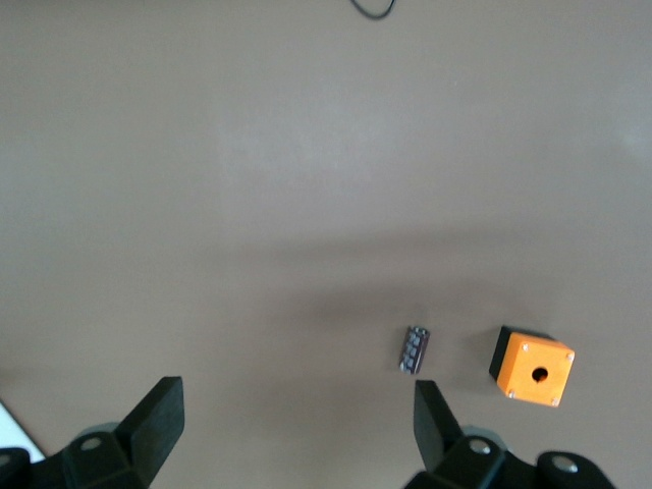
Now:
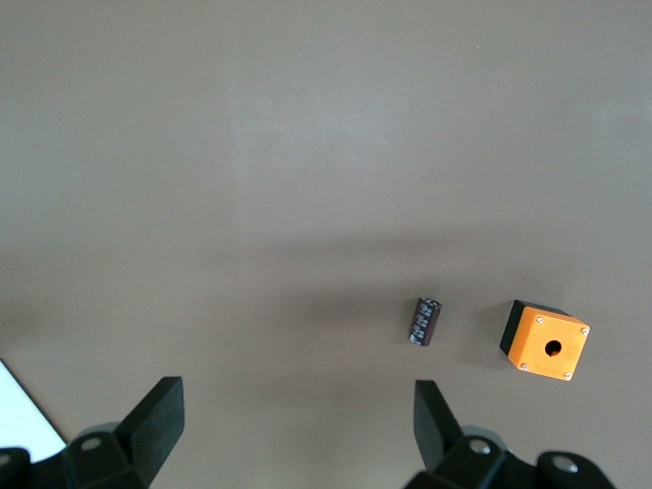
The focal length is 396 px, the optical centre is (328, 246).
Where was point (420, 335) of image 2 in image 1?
[409, 363]
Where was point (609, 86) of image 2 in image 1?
[586, 118]
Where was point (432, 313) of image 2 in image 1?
[421, 341]
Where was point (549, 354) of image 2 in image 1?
[536, 380]
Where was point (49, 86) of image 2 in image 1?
[42, 124]
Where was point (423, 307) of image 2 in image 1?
[412, 335]
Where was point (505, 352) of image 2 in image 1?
[494, 378]
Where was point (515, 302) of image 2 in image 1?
[502, 328]
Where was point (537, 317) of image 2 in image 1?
[523, 344]
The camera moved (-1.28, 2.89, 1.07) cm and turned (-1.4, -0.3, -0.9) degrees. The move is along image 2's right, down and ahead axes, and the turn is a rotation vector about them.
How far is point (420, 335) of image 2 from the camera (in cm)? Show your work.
In image 1: (409, 363)
Lens distortion: small
With the camera's turn undone = (409, 363) rotated by (1.4, 0.3, 0.9) degrees = (409, 354)
Parallax in y = 354 - 335 = 19 px
Pixels from centre = 354 - 246 = 108 px
Depth = (focal length * move down - pixels from centre * move ahead) / parallax = (396 * 2.89 - 108 * 1.07) / 19 = (1144.44 - 115.56) / 19 = 1028.88 / 19 = 54.2 cm
